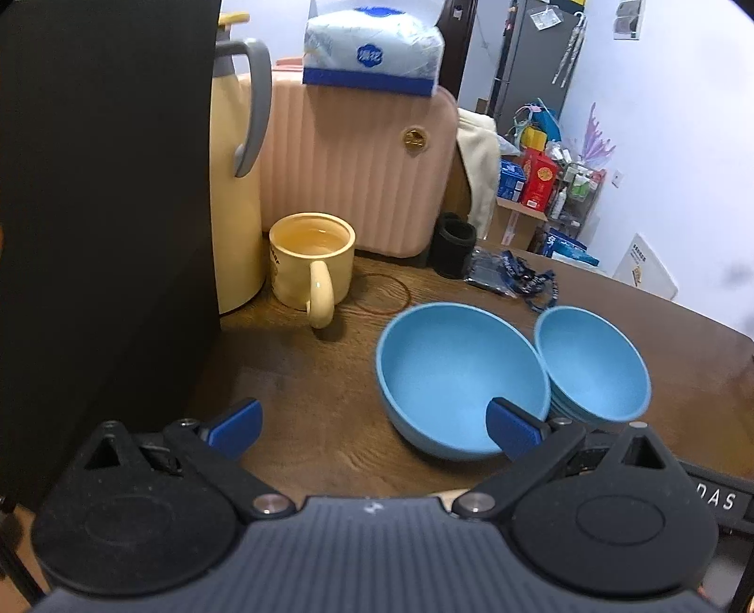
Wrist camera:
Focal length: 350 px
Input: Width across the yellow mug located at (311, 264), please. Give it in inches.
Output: Somewhere near 3.6 in.
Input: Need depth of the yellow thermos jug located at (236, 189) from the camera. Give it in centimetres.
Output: The depth is 29.4 cm.
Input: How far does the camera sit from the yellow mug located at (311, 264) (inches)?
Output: It's about 13.8 in away.
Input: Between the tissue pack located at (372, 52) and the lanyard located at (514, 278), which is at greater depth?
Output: I'd go with the lanyard.
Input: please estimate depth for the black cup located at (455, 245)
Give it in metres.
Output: The depth is 0.453 m.
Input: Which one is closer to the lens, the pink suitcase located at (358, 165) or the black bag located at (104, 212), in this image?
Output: The black bag is the nearer one.
